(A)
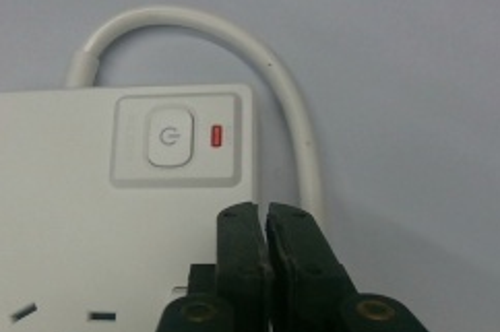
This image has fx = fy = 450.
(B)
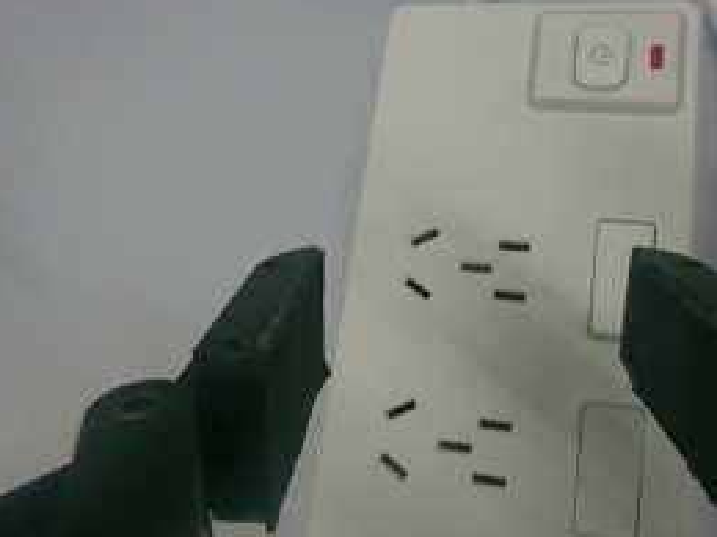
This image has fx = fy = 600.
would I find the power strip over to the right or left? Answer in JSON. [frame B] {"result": "right"}
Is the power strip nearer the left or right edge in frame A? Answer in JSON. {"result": "left"}
